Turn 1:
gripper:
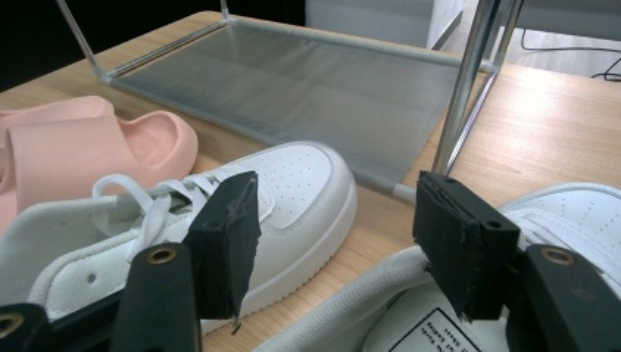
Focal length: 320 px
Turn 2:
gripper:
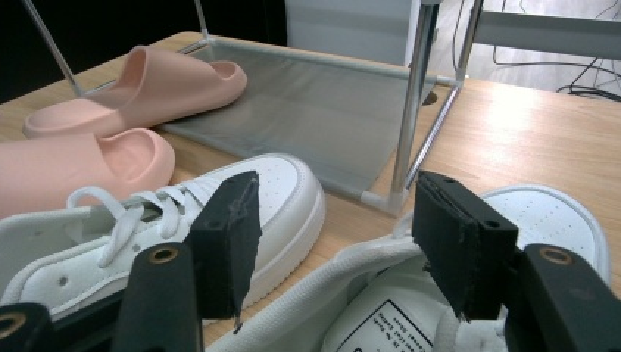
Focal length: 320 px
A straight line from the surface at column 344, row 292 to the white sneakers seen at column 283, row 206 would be three inches long.
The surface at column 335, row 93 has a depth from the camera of seventeen inches.
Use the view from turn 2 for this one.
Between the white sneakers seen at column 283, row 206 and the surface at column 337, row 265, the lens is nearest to the surface at column 337, row 265.
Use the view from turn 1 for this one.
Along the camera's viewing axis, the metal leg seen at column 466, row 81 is seven inches out.
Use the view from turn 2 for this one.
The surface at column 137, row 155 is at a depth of twelve inches.
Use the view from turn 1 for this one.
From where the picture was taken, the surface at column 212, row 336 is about eight inches away.
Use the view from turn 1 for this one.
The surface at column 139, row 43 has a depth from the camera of twenty-two inches.
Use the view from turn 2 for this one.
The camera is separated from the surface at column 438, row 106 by sixteen inches.
